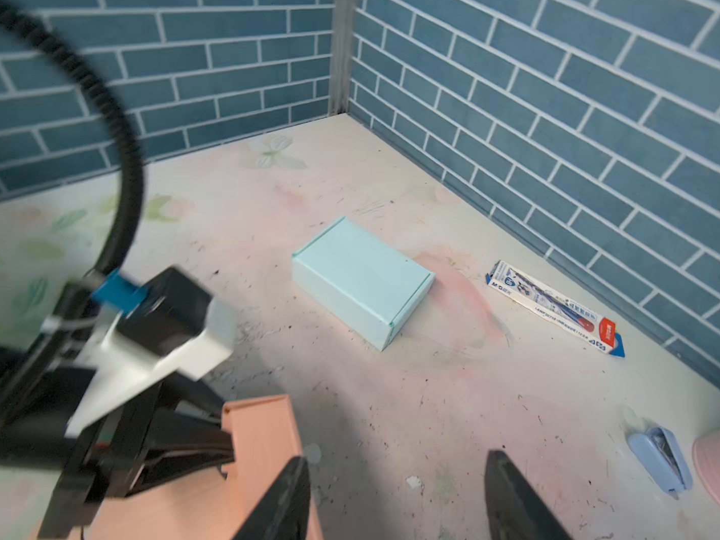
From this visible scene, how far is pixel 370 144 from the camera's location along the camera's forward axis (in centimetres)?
71.2

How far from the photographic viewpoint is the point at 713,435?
35.9 cm

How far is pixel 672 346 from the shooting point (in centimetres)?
48.9

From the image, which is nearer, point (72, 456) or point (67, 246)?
point (72, 456)

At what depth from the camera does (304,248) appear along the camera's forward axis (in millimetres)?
438

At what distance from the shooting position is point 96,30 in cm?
49.8

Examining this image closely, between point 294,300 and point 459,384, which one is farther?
point 294,300

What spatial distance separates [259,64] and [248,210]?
0.308m

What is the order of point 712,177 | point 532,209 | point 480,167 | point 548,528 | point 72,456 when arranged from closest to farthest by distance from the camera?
point 548,528
point 72,456
point 712,177
point 532,209
point 480,167

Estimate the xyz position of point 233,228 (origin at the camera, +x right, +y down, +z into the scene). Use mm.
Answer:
(-175, -53, 504)

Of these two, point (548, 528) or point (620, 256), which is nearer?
point (548, 528)

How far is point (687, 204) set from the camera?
16.24 inches

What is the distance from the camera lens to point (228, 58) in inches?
24.65

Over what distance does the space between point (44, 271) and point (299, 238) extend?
0.285 metres

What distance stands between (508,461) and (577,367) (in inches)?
17.02

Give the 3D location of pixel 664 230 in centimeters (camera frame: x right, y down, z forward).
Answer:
(42.8, -5.2, 44.3)

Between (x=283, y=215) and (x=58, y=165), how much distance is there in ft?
1.113

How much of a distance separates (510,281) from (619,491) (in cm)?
26.0

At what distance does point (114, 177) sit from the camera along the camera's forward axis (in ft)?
1.782

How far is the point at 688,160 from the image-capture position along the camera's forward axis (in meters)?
0.396

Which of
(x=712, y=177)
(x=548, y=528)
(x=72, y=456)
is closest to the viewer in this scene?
(x=548, y=528)

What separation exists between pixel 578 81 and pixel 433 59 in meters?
0.258

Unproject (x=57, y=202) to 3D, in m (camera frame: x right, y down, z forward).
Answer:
(-0.395, -0.083, 0.495)
